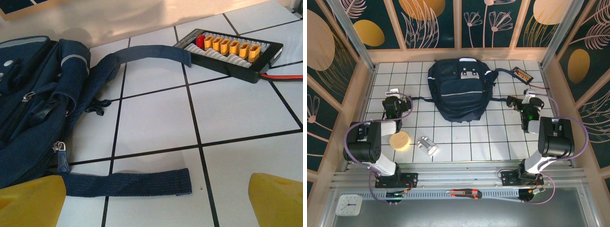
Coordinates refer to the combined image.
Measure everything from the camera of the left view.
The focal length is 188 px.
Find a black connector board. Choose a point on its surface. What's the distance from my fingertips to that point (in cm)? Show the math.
Where the fingertips would meet: at (155, 184), depth ≈ 9.3 cm
Black connector board: at (232, 52), depth ≈ 25.7 cm
Ahead = object depth − fingertip depth = 25.7 − 9.3 = 16.4 cm
Right of the fingertips ≈ 11.0 cm
Down from the fingertips ≈ -12.2 cm
Straight-line distance = √(ahead² + right² + down²) = √(16.4² + 11.0² + (-12.2)²) = 23.2 cm
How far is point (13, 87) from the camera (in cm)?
24.3
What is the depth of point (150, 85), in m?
0.28
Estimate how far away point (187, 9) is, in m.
0.37
